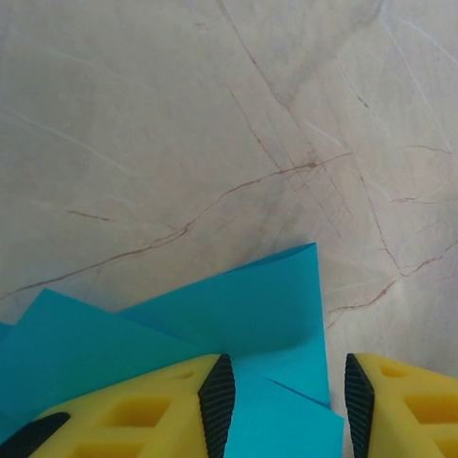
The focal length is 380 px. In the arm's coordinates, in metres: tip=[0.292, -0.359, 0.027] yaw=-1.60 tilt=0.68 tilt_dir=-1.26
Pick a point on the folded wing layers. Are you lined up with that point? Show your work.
Folded wing layers: at (260, 315)
Where the gripper would land if lowered straight down: (268, 358)
Gap right in the picture ~ -0.002 m
Gap up in the picture ~ 0.013 m
Picture right, in the arm's axes = (cos(yaw), sin(yaw)) = (cos(-1.60), sin(-1.60)) = (-0.029, -1.000)
Picture up, in the arm's axes = (-sin(yaw), cos(yaw)) = (1.000, -0.029)
Move = gap right * picture right + gap up * picture up = -0.002 * (-0.029, -1.000) + 0.013 * (1.000, -0.029) = (0.013, 0.002) m
Target = tip + move = (0.292, -0.359) + (0.013, 0.002) = (0.305, -0.357) m
Distance to move = sqrt(0.013**2 + 0.002**2) = 0.013 m
Lined up (within 0.02 m)? 0.013 < 0.02, so yes
